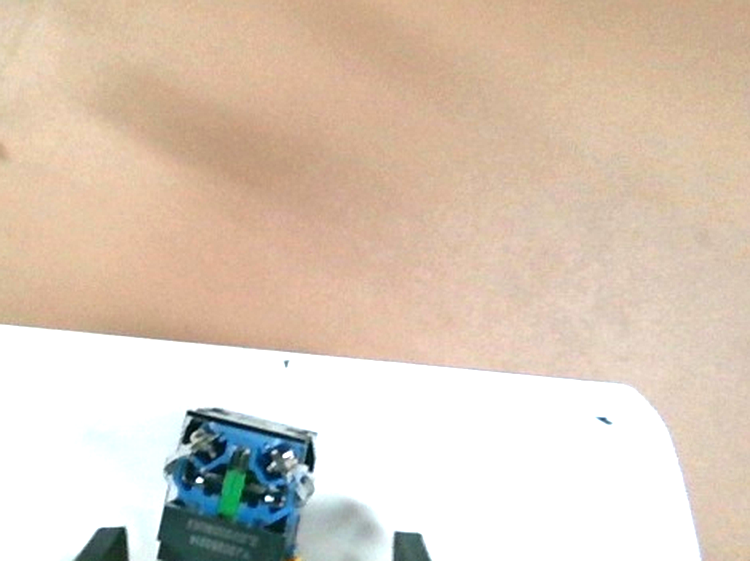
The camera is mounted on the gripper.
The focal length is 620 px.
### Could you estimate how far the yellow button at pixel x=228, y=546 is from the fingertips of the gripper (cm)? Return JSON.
{"answer_cm": 1.3}

